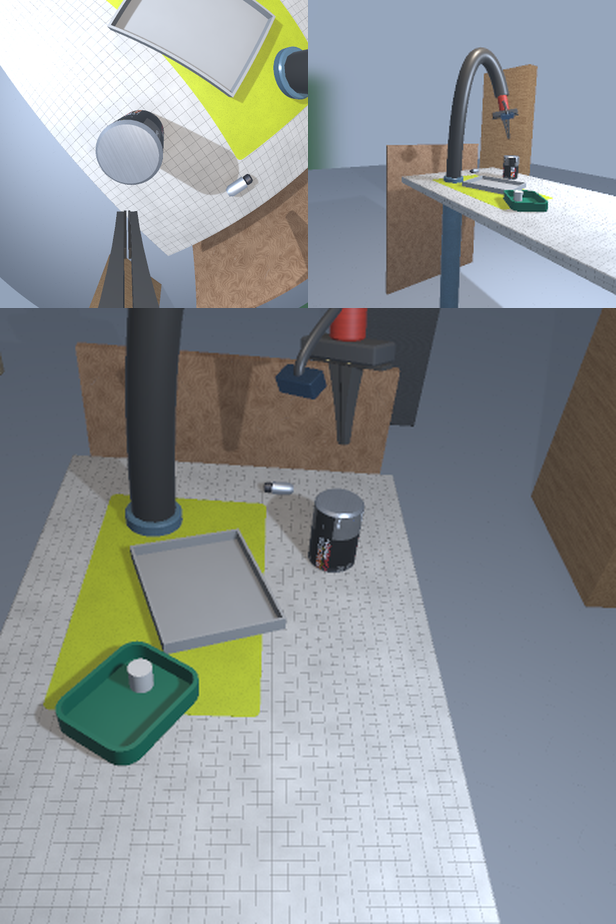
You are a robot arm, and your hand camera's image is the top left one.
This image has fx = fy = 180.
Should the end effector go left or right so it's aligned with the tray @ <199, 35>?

right

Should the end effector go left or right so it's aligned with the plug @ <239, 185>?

right

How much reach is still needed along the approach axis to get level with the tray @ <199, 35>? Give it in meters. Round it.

0.19

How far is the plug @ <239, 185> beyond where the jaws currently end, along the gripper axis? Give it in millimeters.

127

